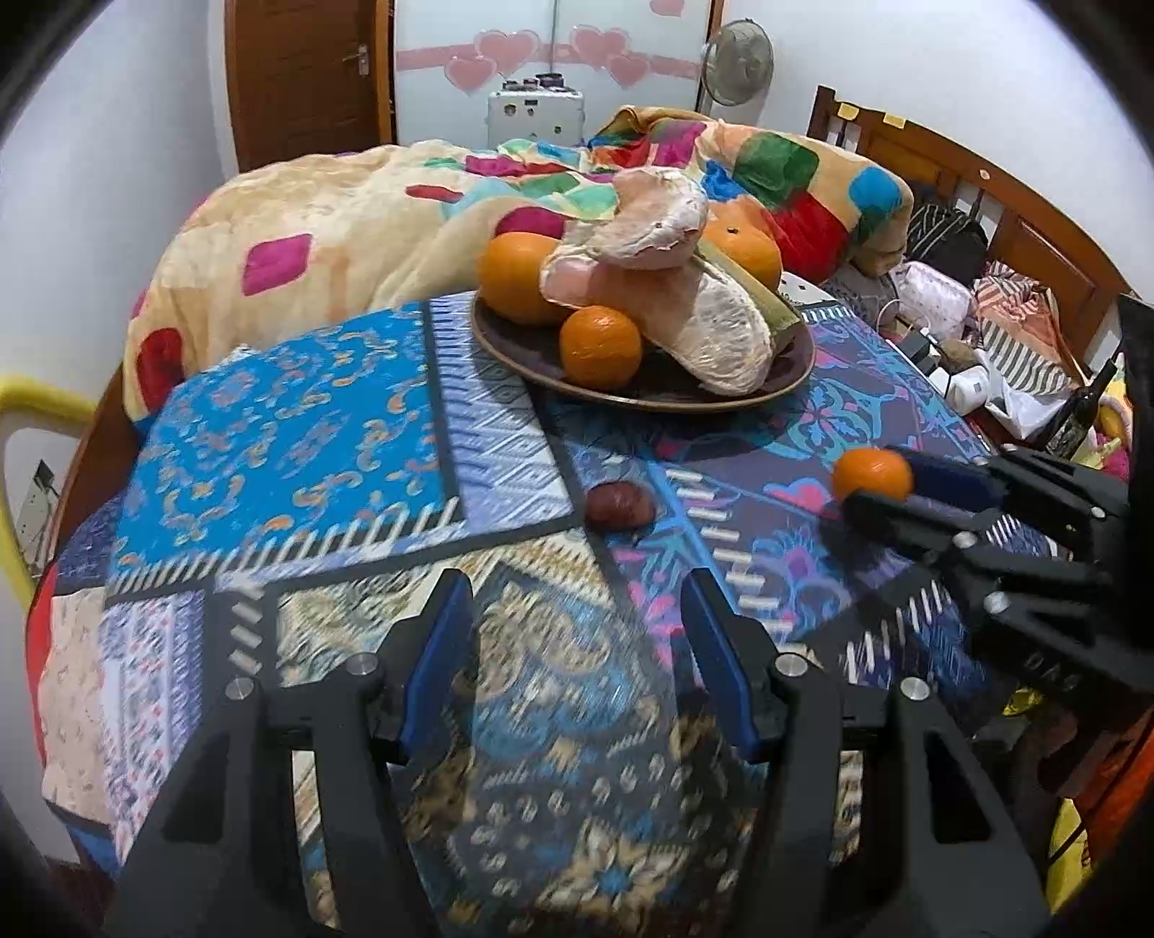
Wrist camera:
> Does the small dark-red fruit fit in 0.01 m of space side to side?
A) Yes
B) No
B) No
